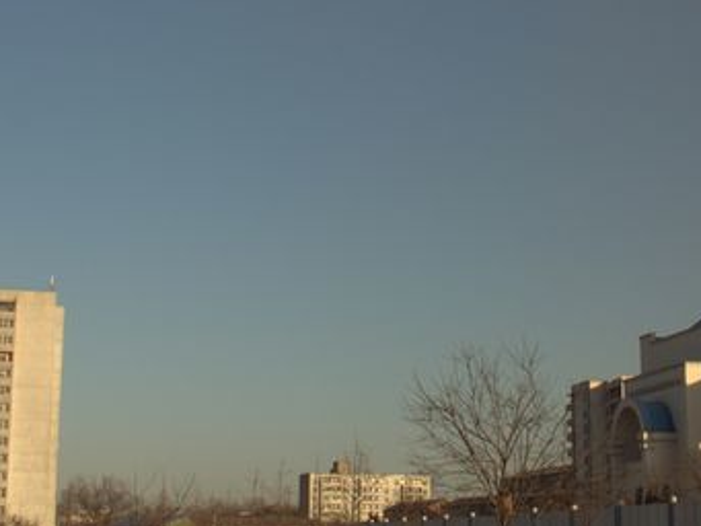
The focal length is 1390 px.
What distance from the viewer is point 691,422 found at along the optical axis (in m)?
60.0

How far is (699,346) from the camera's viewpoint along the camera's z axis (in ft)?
206

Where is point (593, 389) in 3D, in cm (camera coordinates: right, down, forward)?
(1281, 670, 7244)

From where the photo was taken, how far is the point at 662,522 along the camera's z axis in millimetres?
50300

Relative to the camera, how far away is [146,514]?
4449 centimetres

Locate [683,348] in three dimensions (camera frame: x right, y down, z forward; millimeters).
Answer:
(15697, 4044, 64296)

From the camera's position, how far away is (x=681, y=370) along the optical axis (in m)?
60.7

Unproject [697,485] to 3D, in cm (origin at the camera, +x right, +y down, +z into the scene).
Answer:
(1270, 818, 4980)

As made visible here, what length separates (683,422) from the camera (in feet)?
198

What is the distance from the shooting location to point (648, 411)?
202 ft

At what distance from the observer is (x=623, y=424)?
64.6 metres

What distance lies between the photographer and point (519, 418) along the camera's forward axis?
909 inches
